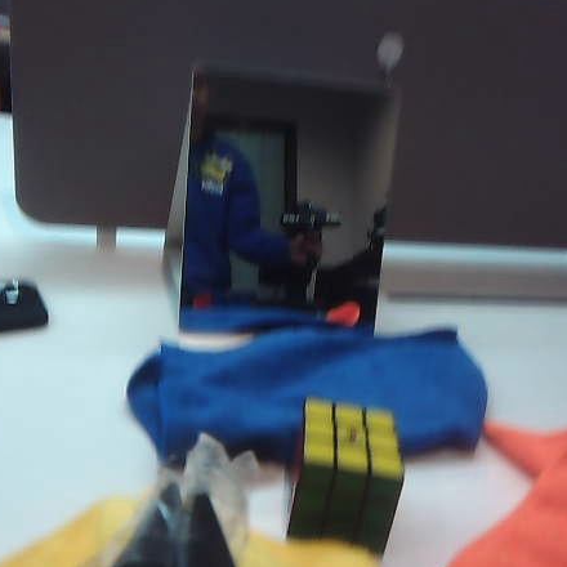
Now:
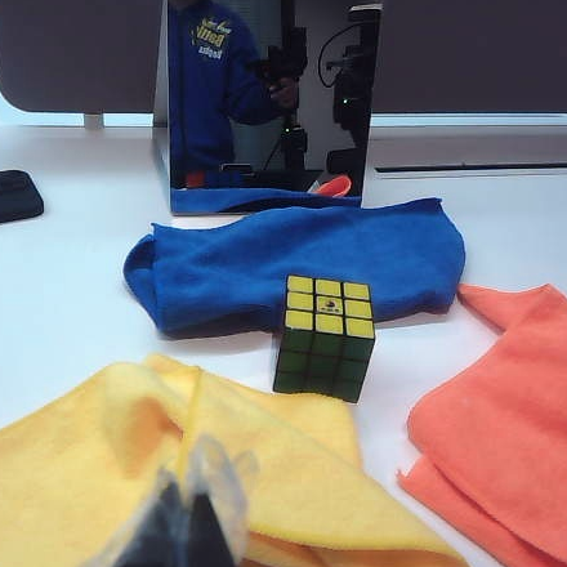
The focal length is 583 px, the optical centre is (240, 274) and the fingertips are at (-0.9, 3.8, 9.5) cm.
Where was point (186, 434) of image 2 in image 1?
out of view
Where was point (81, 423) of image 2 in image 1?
out of view
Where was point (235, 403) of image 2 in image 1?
[245, 552]
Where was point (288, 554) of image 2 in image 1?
out of view
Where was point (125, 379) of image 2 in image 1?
[121, 519]
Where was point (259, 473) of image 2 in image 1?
out of view
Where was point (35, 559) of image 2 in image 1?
out of view
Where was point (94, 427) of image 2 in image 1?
out of view
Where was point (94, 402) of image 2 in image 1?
[85, 545]
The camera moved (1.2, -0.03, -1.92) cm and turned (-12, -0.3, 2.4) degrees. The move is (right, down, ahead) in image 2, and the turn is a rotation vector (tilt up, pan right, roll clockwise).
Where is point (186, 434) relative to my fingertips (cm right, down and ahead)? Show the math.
In image 1: out of view, so can't triangulate
Estimated depth ≈ 29.4 cm
Right of the camera = (x - centre x) * depth / focal length = (186 - 240) * 29.4 / 583 = -2.7 cm
Down from the camera = (y - centre y) * depth / focal length = (434 - 274) * 29.4 / 583 = 8.1 cm
Offset = (right, down, depth) - fingertips = (-2.7, 8.1, 29.4) - (-0.9, 3.8, 9.5) = (-1.8, 4.3, 19.9) cm
Is that point where the fingertips would close? no
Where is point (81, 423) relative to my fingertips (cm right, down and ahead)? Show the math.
In image 1: out of view, so can't triangulate
Estimated depth ≈ 34.0 cm
Right of the camera = (x - centre x) * depth / focal length = (81 - 240) * 34.0 / 583 = -9.3 cm
Down from the camera = (y - centre y) * depth / focal length = (423 - 274) * 34.0 / 583 = 8.7 cm
Offset = (right, down, depth) - fingertips = (-9.3, 8.7, 34.0) - (-0.9, 3.8, 9.5) = (-8.4, 4.9, 24.5) cm
Is that point where the fingertips would close? no
